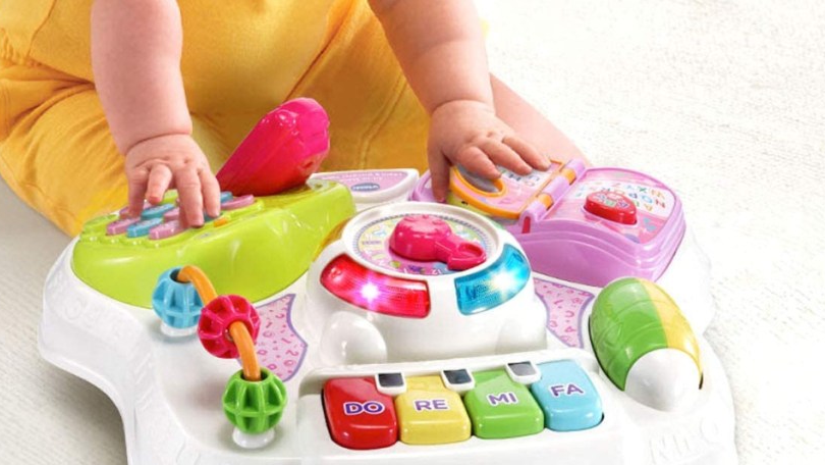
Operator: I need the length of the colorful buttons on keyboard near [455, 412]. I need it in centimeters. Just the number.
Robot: 14.6
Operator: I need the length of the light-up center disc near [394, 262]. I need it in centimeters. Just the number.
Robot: 8.4
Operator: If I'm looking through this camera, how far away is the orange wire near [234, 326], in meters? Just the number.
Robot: 1.089
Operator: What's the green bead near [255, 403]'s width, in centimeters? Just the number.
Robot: 3.4
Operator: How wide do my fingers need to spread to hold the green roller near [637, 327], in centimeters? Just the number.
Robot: 5.8
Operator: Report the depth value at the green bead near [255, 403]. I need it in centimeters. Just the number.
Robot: 106.0
